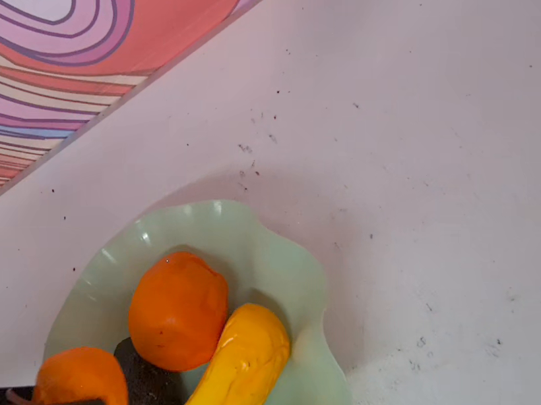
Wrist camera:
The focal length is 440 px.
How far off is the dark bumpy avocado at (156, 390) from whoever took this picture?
Approx. 31.0 cm.
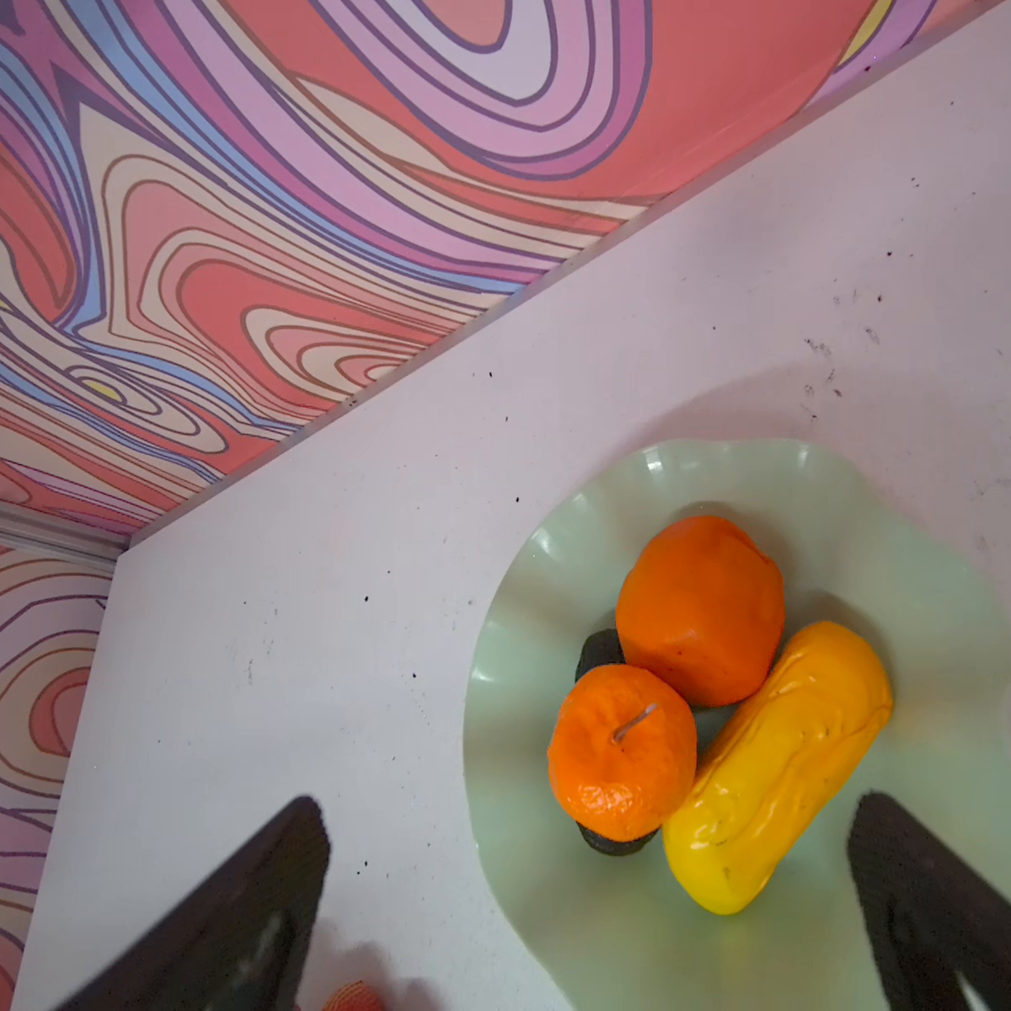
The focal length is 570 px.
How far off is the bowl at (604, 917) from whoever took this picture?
Approx. 23.6 cm.
